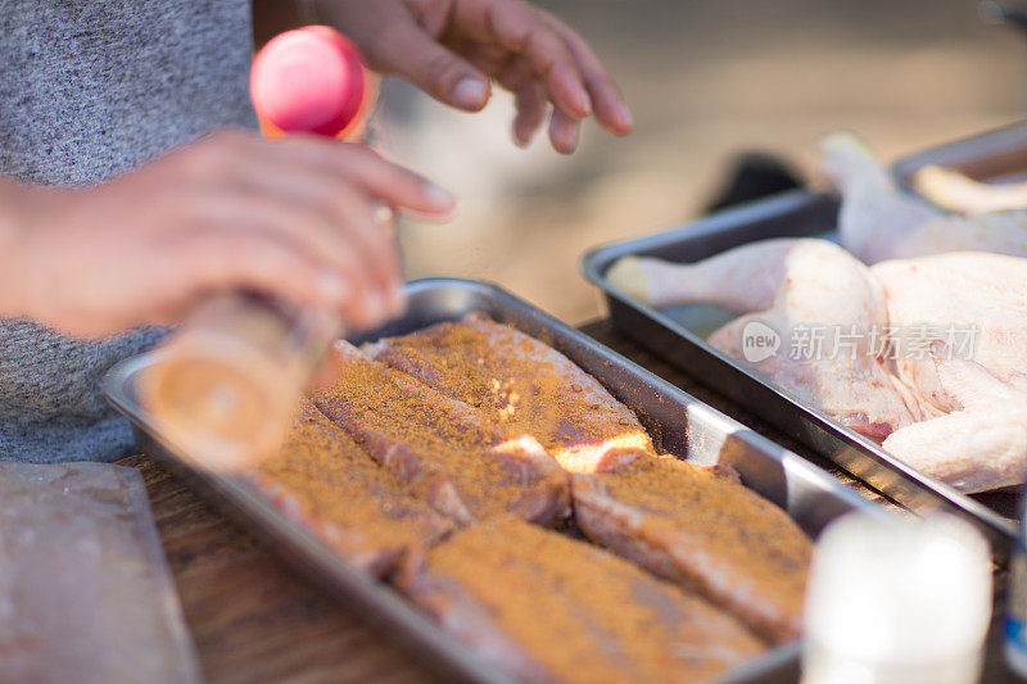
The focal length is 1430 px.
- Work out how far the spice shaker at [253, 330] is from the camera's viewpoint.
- 512 mm
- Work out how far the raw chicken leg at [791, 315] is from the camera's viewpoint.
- 752 mm
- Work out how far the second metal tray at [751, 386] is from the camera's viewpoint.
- 722 mm
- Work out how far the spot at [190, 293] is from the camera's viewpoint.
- 528 mm
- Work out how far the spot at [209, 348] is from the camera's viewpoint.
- 502 mm
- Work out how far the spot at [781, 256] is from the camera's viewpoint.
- 797 mm
